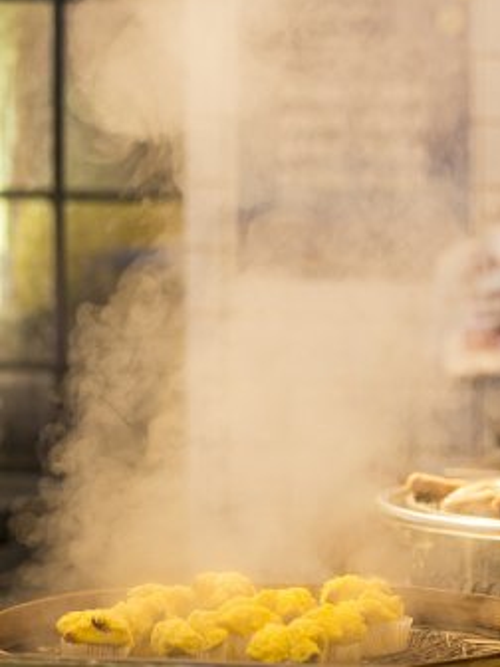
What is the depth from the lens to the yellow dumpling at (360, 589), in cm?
430.7
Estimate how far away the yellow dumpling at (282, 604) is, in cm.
424.2
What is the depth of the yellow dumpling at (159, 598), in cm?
430.4
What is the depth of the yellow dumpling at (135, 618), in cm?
417.1
